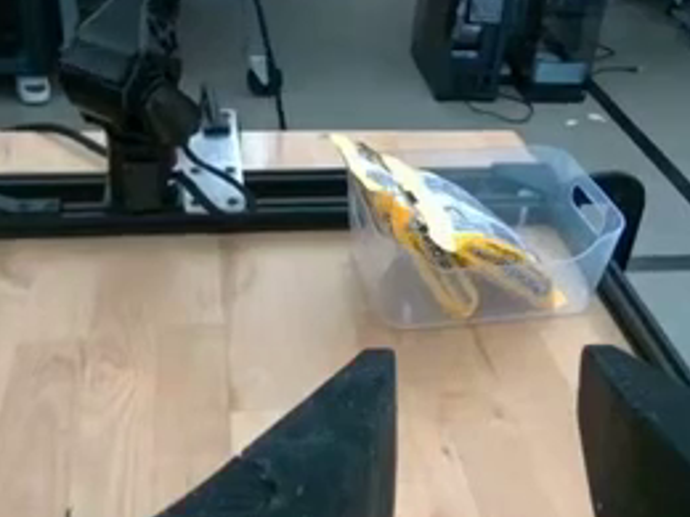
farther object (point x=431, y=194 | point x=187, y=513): point x=431, y=194
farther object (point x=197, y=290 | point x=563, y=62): point x=563, y=62
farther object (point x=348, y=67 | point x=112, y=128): point x=348, y=67
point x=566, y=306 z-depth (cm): 66.7
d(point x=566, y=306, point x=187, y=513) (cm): 63.1
